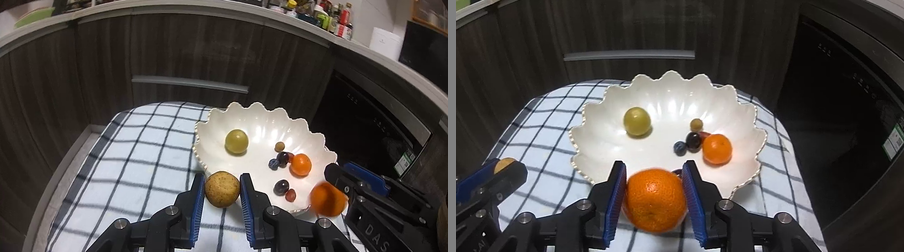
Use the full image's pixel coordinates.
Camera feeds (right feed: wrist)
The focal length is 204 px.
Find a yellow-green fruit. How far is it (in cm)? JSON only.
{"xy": [637, 121], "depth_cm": 33.2}
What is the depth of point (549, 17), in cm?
72.2
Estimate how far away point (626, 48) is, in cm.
79.4
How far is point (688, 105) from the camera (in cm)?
38.3
